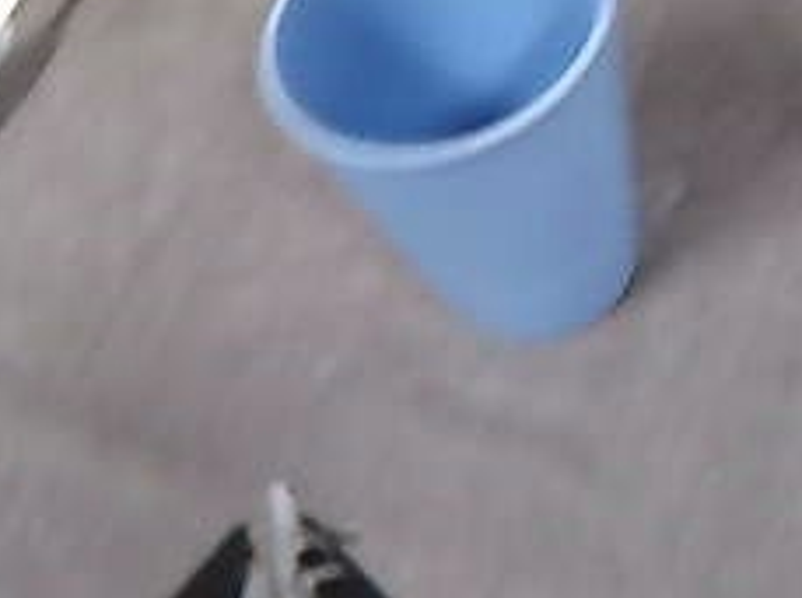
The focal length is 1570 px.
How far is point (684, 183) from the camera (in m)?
0.438
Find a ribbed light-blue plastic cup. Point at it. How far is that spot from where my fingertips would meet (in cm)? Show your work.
Where the fingertips would meet: pixel (278, 565), depth ≈ 13.4 cm
Ribbed light-blue plastic cup: pixel (443, 54), depth ≈ 41.0 cm
Forward = object depth − fingertip depth = 41.0 − 13.4 = 27.6 cm
Right of the fingertips ≈ 4.2 cm
Down from the fingertips ≈ -8.0 cm
Distance = √(forward² + right² + down²) = √(27.6² + 4.2² + (-8.0)²) = 29.0 cm
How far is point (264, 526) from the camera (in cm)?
13.0
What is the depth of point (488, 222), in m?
0.364
